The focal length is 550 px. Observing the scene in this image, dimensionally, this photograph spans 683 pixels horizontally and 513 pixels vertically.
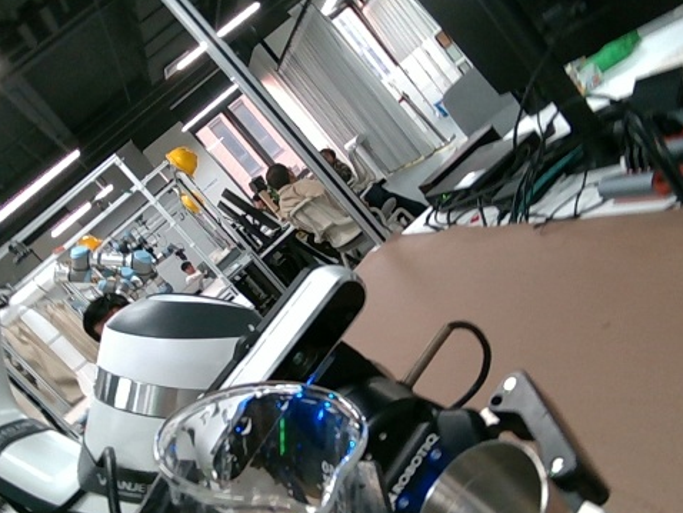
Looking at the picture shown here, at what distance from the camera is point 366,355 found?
882mm

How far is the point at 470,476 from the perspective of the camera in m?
0.215

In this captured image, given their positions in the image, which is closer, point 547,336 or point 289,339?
point 289,339

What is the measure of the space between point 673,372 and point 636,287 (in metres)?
0.135

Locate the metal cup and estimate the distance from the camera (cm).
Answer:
[499,489], 20.6 cm

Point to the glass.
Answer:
[262, 489]

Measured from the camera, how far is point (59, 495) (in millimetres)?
334

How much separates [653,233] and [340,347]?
0.444m

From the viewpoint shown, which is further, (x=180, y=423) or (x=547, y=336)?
(x=547, y=336)

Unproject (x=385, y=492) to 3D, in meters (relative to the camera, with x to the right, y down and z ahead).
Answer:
(0.011, 0.059, 0.137)

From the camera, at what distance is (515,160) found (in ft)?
3.599

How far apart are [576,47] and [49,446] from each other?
0.879 meters

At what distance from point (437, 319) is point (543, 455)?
0.574 meters

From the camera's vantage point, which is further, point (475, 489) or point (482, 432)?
point (482, 432)

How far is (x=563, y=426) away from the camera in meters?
0.244

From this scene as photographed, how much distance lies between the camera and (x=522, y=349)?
58.6 centimetres

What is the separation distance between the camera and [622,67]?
1.275 m

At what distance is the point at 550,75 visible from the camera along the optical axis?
852mm

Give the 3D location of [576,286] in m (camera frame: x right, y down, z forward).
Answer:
(0.256, 0.033, 0.616)
